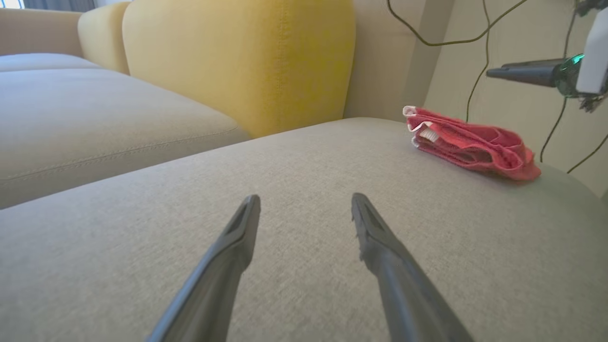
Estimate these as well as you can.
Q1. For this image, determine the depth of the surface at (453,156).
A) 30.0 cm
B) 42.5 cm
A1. A)

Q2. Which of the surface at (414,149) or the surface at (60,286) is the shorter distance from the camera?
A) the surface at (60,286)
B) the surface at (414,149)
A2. A)

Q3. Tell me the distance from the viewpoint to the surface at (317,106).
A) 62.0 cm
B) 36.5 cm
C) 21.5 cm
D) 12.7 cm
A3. A)

